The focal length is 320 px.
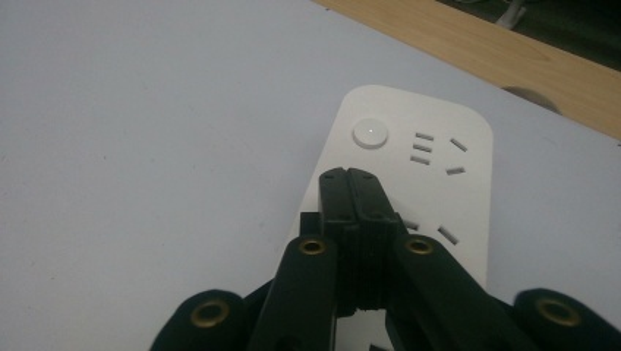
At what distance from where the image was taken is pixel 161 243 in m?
0.14

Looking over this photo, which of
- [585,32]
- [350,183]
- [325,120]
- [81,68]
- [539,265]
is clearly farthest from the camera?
[585,32]

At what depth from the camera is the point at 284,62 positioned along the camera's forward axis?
20.6 centimetres

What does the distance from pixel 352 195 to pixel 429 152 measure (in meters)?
0.06

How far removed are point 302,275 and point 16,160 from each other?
183mm

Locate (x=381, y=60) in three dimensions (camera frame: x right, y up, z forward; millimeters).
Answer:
(46, 74, 206)

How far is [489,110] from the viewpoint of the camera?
184mm

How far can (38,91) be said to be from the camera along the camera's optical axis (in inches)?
7.45

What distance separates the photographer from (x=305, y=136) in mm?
174

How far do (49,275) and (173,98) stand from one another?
0.353ft

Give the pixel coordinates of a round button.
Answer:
(369, 132)

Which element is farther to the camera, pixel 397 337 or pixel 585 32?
pixel 585 32

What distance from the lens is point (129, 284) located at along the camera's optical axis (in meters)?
0.13

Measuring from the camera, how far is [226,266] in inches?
5.35

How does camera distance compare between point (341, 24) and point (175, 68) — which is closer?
point (175, 68)

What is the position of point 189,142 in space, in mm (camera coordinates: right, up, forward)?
(-65, 18, 171)

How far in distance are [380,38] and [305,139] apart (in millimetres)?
101

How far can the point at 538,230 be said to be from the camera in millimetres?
147
